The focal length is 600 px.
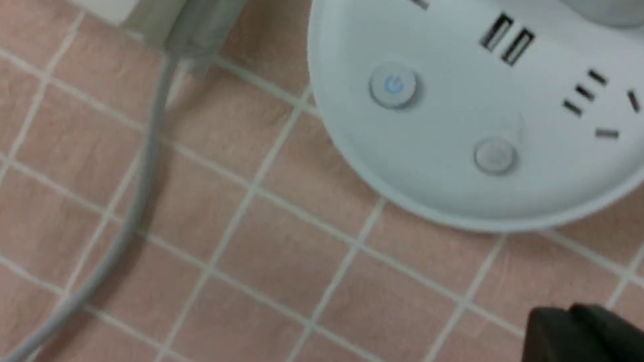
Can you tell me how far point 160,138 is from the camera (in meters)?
0.245

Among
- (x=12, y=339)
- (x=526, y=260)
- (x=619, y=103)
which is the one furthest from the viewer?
(x=12, y=339)

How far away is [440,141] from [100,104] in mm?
137

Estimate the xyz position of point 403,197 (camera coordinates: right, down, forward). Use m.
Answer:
(0.029, 0.006, 0.211)

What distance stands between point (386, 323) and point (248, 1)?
13.9 centimetres

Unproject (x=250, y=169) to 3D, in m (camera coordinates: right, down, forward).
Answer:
(-0.029, -0.005, 0.243)

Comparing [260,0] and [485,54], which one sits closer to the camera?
[485,54]

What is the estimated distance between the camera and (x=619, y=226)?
0.746 ft

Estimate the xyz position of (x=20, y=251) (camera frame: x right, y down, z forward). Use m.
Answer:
(-0.124, 0.029, 0.255)

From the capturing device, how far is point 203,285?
0.247 metres

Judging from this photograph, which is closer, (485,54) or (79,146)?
(485,54)

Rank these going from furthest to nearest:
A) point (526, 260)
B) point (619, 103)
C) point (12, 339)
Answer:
point (12, 339), point (526, 260), point (619, 103)

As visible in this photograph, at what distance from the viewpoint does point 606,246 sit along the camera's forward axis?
228mm

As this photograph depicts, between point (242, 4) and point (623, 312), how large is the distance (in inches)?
7.51

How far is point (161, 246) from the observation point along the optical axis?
9.78 inches

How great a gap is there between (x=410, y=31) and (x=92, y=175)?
140 mm

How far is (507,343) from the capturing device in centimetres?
23.4

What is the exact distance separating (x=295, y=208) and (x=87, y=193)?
0.085m

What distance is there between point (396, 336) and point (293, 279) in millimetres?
47

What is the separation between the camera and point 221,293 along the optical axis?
24.7 cm

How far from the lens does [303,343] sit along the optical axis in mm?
244

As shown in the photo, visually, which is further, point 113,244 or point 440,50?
point 113,244

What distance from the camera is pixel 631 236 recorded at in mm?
227
